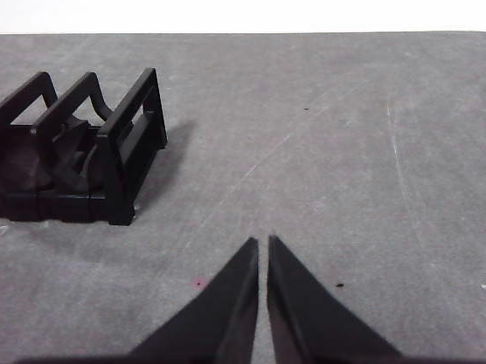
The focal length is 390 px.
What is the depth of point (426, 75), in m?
0.529
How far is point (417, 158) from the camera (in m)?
0.367
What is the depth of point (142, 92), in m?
0.324
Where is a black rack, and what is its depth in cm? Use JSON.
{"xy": [63, 168], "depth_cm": 28.7}
